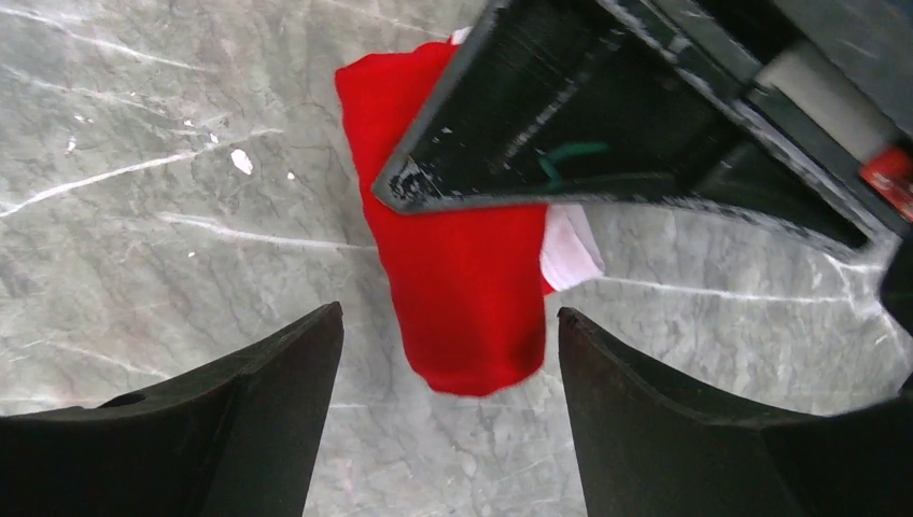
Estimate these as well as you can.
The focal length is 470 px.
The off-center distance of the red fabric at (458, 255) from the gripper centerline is 0.4 cm to the right.
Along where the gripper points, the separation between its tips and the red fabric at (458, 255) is 0.6 cm.
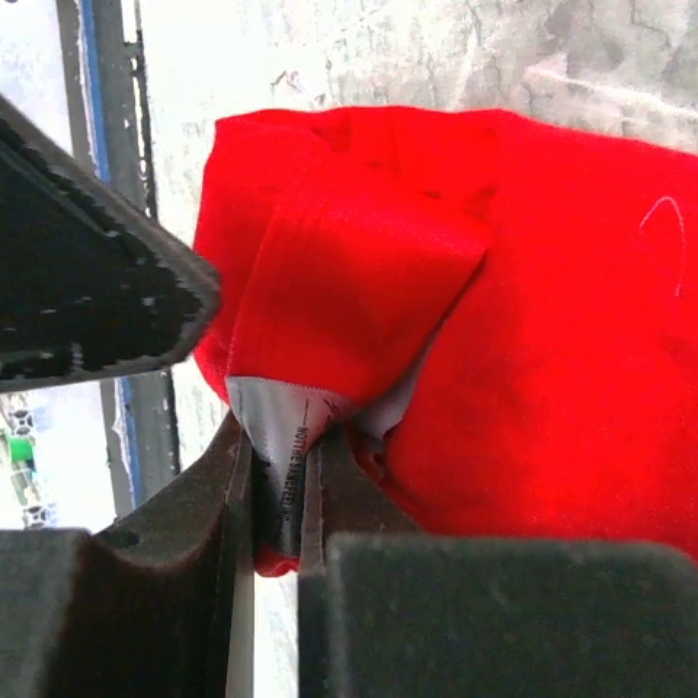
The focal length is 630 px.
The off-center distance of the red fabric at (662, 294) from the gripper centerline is 5.1 cm to the right.
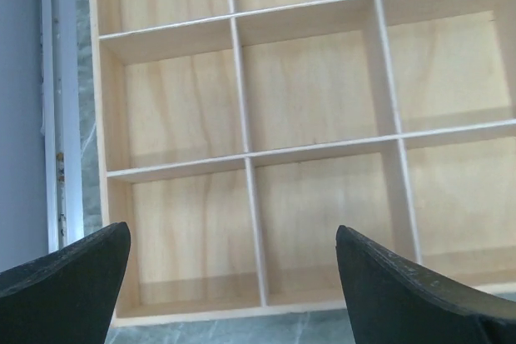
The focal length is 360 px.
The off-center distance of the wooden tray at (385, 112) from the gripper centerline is 11.2 cm to the right.
